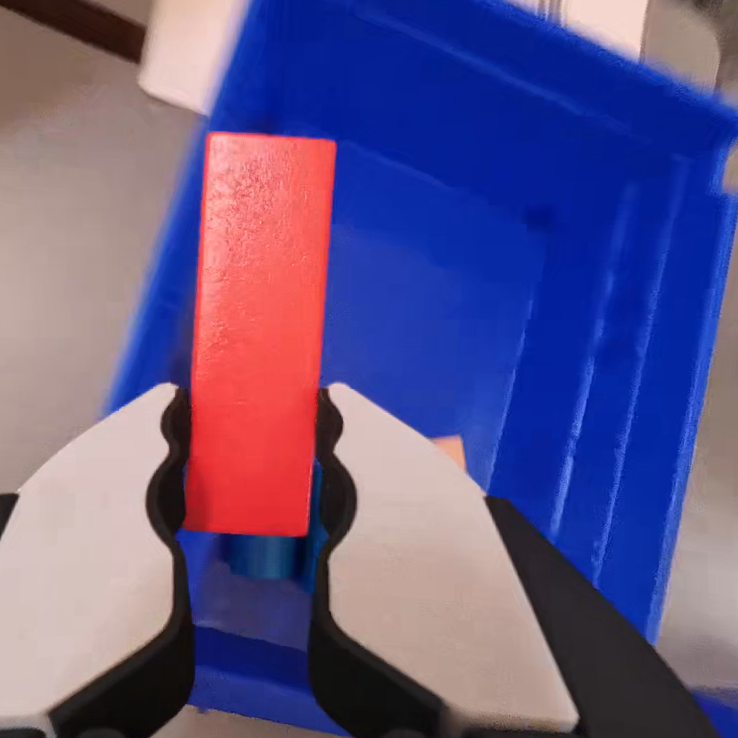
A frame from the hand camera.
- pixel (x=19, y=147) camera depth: 26 cm
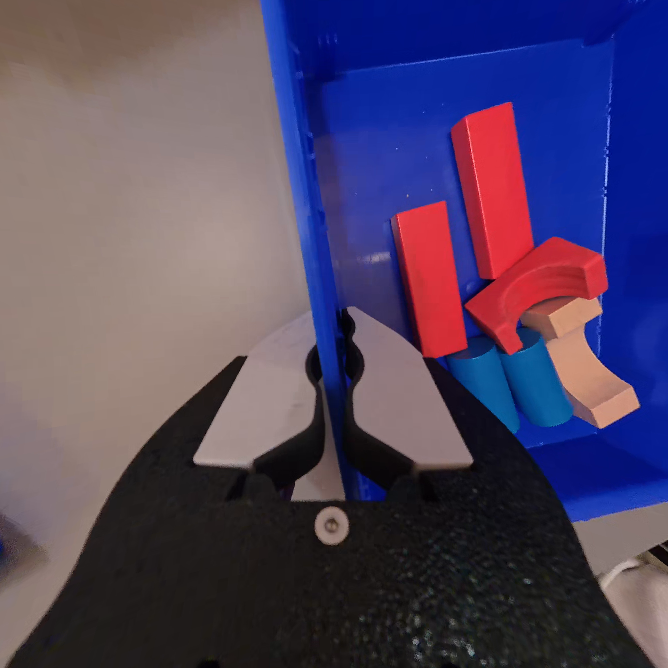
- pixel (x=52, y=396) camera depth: 18 cm
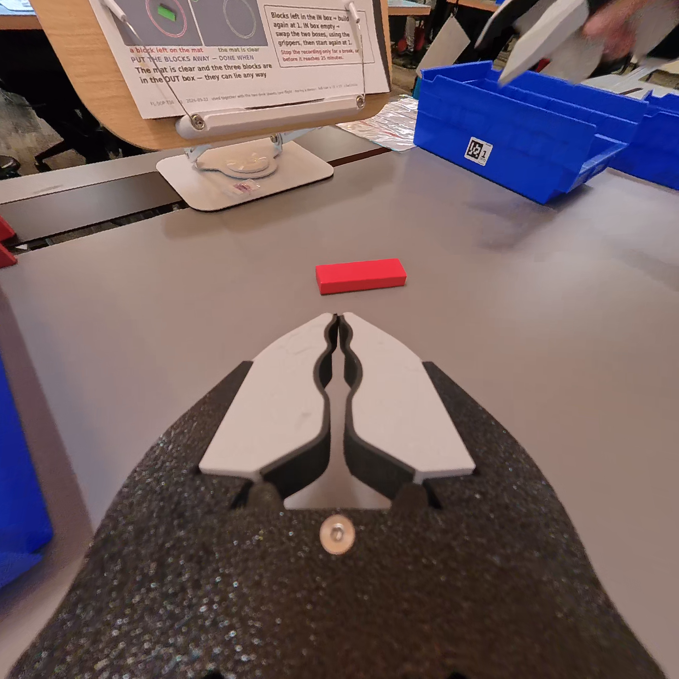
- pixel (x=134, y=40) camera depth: 23 cm
